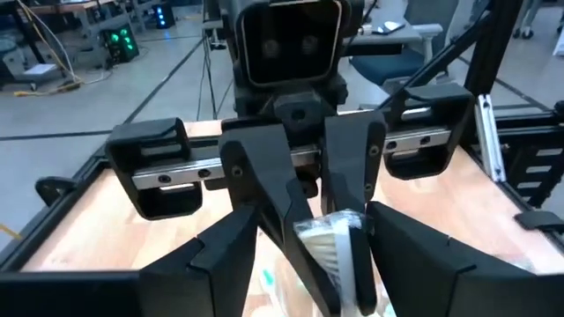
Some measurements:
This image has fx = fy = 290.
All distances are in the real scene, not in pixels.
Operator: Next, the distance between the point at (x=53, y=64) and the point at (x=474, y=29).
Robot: Somewhere around 481.9 cm.
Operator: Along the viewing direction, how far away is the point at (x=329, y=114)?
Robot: Maybe 15.4 cm.
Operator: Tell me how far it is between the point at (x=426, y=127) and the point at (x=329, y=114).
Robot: It's about 5.8 cm.
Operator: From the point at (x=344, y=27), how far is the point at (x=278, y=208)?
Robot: Just about 9.0 cm.
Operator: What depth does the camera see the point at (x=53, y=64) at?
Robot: 373.1 cm or so.
